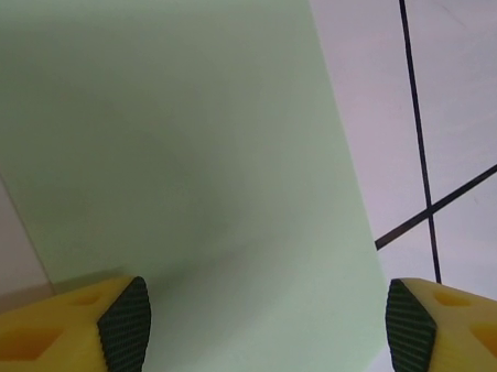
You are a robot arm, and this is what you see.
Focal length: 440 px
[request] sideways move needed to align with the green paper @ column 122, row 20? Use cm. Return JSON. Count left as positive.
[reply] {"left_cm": 3}
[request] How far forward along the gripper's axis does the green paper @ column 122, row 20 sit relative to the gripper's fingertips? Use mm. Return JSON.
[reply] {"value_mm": 30}
